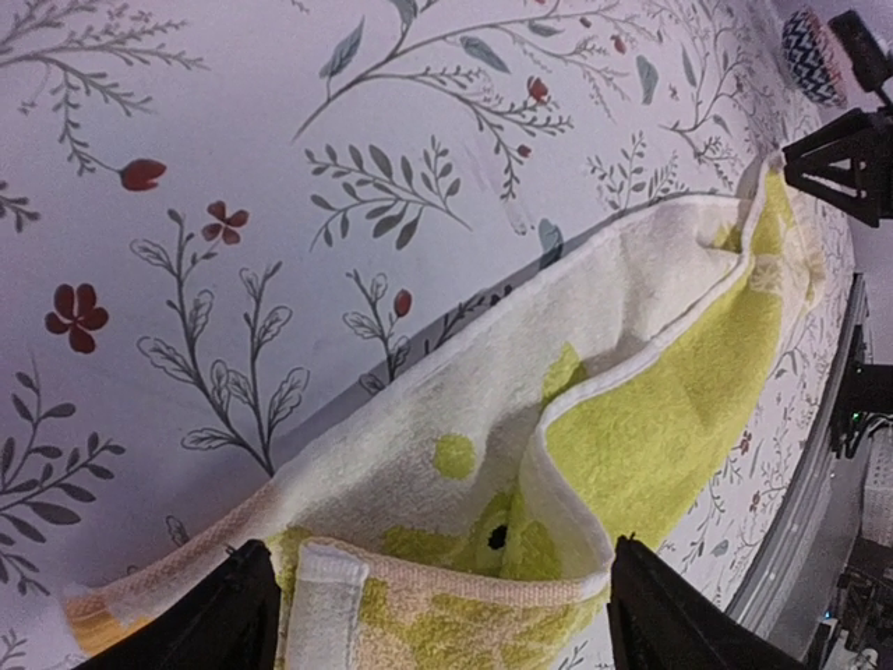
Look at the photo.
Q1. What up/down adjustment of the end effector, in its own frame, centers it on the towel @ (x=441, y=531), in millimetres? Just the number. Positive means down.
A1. 26

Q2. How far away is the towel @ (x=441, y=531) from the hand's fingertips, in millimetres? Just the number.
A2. 43

